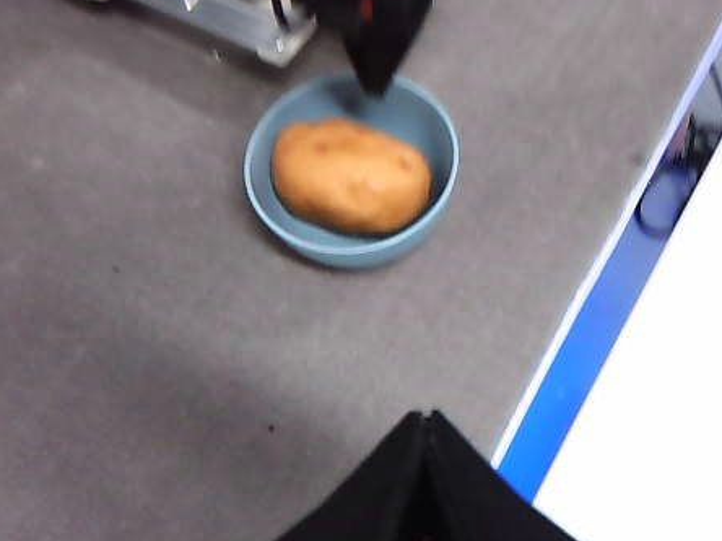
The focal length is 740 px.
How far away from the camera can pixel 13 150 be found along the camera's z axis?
1.724 feet

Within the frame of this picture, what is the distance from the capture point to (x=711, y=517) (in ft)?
1.15

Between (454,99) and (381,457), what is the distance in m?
0.41

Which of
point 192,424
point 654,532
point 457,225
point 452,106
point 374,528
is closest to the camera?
point 374,528

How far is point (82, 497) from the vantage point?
0.41 meters

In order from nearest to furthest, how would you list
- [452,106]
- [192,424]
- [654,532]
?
1. [654,532]
2. [192,424]
3. [452,106]

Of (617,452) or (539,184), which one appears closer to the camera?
(617,452)

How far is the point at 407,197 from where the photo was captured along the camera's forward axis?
0.42 meters

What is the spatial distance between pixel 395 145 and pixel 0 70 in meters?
0.32

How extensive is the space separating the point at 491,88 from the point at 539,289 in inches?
6.01

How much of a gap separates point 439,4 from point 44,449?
0.39m

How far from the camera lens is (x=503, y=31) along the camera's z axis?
513 millimetres

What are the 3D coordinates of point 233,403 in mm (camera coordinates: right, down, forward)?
(-71, 75, 418)

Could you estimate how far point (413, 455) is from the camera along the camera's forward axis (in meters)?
0.11

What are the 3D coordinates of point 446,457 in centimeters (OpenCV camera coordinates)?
(1.3, 2.8, 10.8)

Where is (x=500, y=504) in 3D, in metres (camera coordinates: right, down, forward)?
(0.018, 0.030, 0.093)

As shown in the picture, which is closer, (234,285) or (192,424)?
(192,424)

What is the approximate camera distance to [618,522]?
1.172 ft

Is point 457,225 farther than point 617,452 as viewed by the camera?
Yes

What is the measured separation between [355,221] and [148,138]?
0.18m

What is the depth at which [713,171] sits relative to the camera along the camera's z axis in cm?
44.1

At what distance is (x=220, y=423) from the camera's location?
1.359 ft

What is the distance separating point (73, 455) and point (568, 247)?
30.2cm
